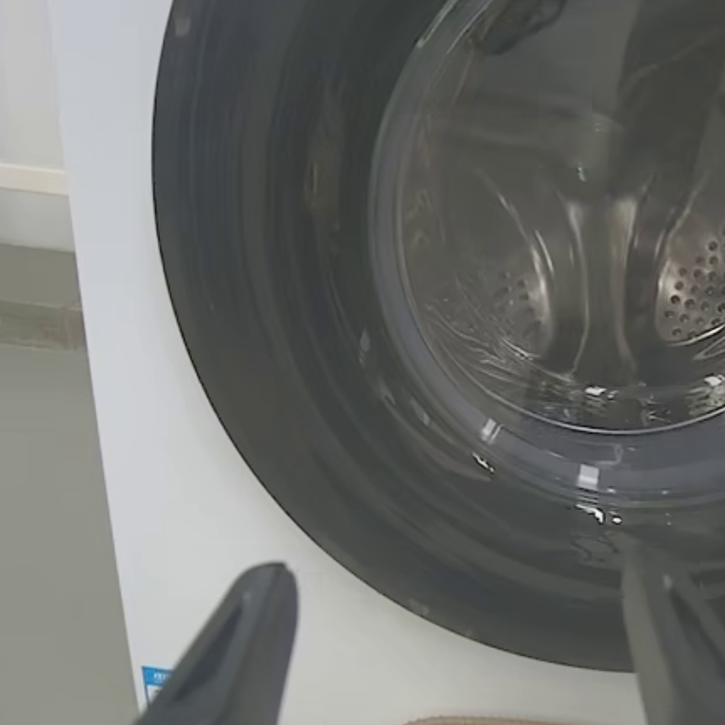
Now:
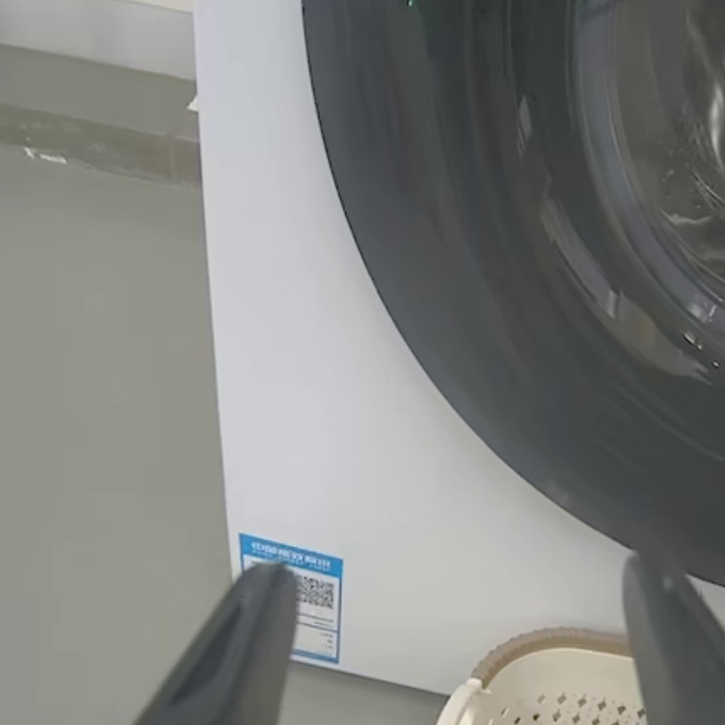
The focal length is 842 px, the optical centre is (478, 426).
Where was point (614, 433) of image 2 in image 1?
[447, 541]
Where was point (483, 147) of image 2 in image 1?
[314, 331]
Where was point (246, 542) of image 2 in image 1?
[149, 673]
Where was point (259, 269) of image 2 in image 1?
[145, 436]
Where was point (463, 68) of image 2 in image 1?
[291, 277]
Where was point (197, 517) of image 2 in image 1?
[104, 661]
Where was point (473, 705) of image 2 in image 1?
out of view
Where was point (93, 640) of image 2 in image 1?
out of view
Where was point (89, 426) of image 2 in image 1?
out of view
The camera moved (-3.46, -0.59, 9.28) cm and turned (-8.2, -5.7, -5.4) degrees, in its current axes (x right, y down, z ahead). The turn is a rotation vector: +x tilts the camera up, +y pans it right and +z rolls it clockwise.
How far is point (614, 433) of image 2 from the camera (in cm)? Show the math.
Same point in image 1: (447, 541)
Lens distortion: small
With the camera's turn undone = (447, 541) rotated by (8.2, 5.7, 5.4) degrees = (526, 420)
Disparity in x = 526 - 614 = -88 px
Pixels from centre = 526 - 478 = 48 px
Depth = (focal length × move right - pixels from centre × move ahead) / disparity = (842 × (-3.46) - 48 × 9.28) / (-88) = (-2913.32 - 445.44) / (-88) = -3358.76 / (-88) = 38.2 cm
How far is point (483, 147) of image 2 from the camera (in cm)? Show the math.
Same point in image 1: (314, 331)
Lens distortion: small
With the camera's turn undone = (314, 331) rotated by (8.2, 5.7, 5.4) degrees = (412, 197)
Disparity in x = 412 - 483 = -71 px
Pixels from centre = 412 - 478 = -66 px
Depth = (focal length × move right - pixels from centre × move ahead) / disparity = (842 × (-3.46) - (-66) × 9.28) / (-71) = (-2913.32 - (-612.48)) / (-71) = -2300.84 / (-71) = 32.4 cm
